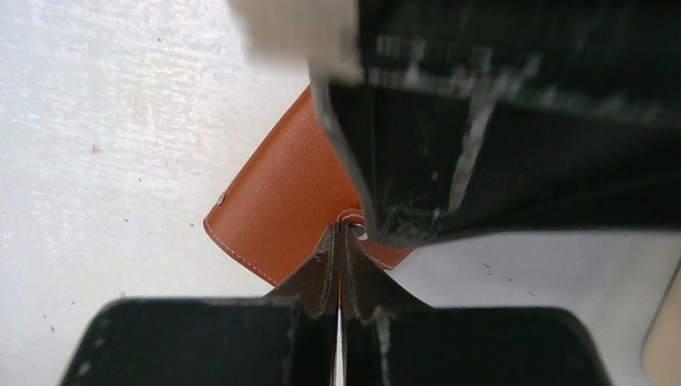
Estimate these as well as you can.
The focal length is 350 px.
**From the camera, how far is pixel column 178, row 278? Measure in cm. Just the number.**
18.3

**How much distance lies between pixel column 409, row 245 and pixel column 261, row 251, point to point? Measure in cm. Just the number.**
8.0

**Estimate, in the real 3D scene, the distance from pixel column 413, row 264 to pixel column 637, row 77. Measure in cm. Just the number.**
15.3

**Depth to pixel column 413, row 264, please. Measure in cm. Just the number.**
17.7

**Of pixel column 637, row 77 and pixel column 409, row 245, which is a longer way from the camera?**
pixel column 409, row 245

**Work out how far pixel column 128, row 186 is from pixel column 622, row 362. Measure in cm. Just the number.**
28.5

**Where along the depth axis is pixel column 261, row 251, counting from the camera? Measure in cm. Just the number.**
15.8

